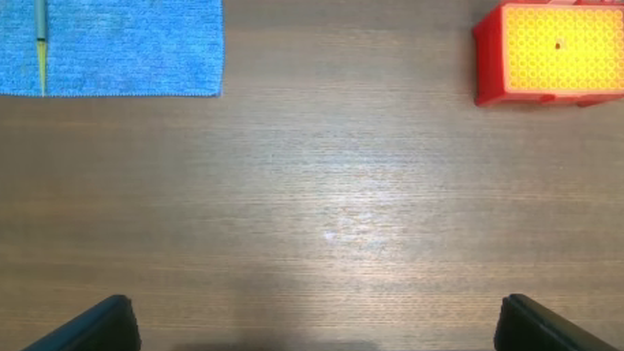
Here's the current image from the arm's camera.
Checking: how far is point (175,160) from my camera right now? (Unit: centimetres) Just the number.
Answer: 41.4
Please compute the straight-line distance between point (238,21) and point (175,160). (Unit: centimetres) Just the number.
Answer: 14.7
Report the point-to-point distance between point (119,3) and point (403,338). (Unit: centimetres) Just the number.
Answer: 41.6
Checking: how far is point (516,160) from my camera right now? (Unit: centimetres) Just the number.
Answer: 44.0
Could you estimate how far point (119,3) is from the camera? (Unit: centimetres) Just the number.
Answer: 41.3
Does point (541,228) sit beyond the 80 centimeters mark from the camera? (yes/no)
Answer: no
Checking: how far is point (377,160) from my camera right now? (Unit: centimetres) Just the number.
Answer: 42.9
